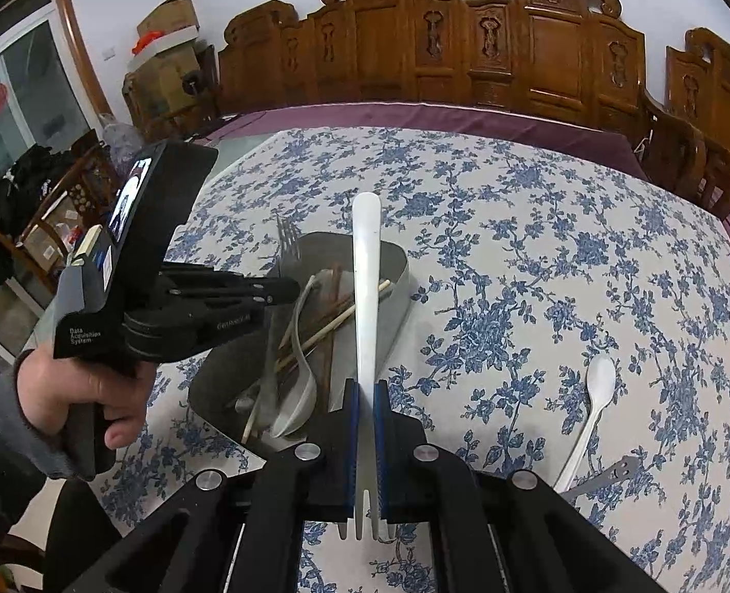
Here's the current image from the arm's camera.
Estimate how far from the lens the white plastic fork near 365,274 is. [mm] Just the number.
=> 131
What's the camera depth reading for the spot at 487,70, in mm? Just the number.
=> 885
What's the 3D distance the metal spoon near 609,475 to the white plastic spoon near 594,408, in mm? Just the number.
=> 60
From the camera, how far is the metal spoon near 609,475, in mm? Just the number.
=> 162
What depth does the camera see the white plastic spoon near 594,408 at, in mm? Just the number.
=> 189
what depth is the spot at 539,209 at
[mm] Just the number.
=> 369
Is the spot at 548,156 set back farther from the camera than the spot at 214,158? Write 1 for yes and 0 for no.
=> 1
